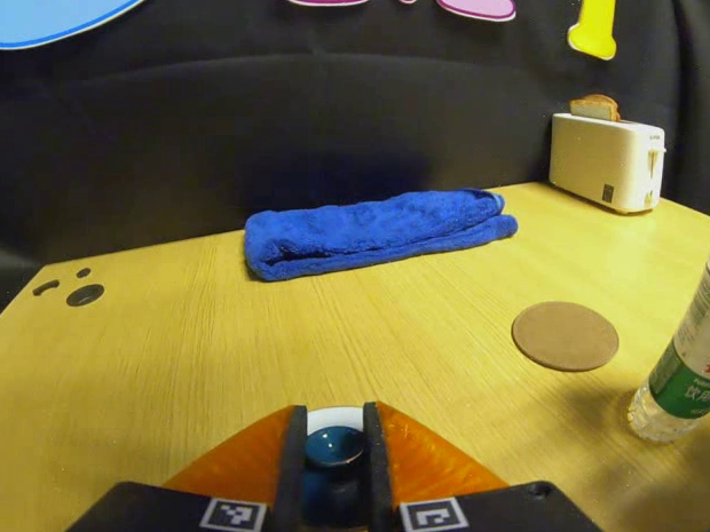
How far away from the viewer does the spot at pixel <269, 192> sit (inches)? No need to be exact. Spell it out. nineteen inches
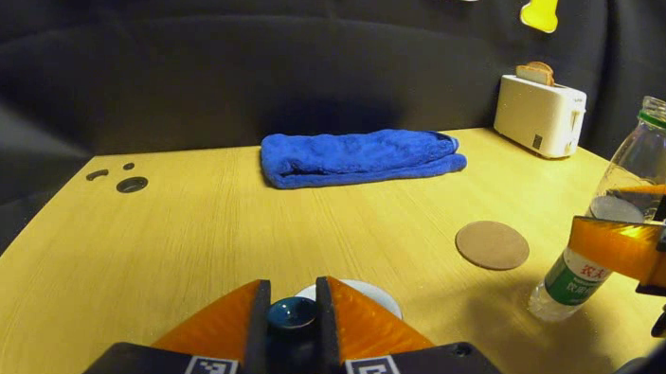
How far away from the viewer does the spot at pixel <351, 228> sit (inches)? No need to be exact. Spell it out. fourteen inches
